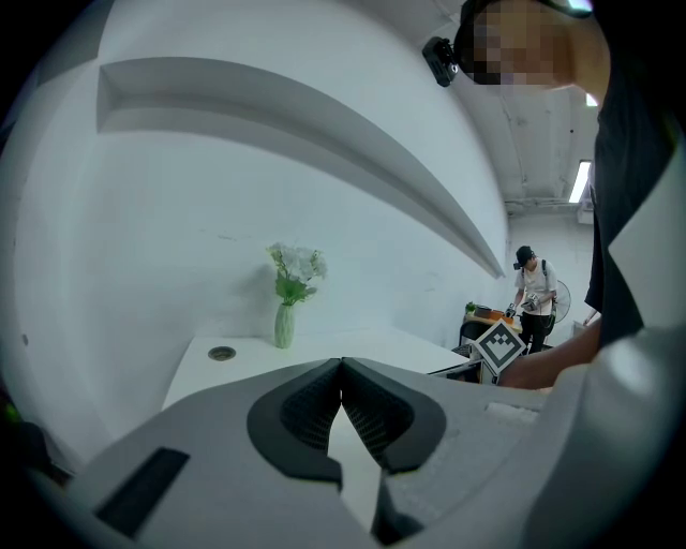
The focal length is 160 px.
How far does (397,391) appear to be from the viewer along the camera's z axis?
0.062 meters

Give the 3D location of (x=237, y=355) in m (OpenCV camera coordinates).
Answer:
(-0.261, 0.199, 0.337)

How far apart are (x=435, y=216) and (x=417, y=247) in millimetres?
310

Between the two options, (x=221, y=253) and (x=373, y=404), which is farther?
(x=221, y=253)

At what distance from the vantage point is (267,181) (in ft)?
1.369

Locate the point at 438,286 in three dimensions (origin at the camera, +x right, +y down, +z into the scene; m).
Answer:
(0.676, 0.081, 1.041)

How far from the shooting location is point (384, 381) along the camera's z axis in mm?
73

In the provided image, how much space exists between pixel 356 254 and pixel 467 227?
1.100 m

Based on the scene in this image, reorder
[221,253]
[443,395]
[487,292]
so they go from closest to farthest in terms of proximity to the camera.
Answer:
[443,395] < [221,253] < [487,292]

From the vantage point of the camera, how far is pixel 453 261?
3.803 ft

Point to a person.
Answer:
(533,295)

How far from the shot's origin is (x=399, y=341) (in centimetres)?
60.0

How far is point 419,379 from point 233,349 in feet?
1.490

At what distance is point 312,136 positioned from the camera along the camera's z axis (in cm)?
46.3

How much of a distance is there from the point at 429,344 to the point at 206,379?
72.6 centimetres

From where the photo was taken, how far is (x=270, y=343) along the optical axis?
0.432 meters

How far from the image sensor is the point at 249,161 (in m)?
0.377

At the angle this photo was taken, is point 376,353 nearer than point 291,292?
No
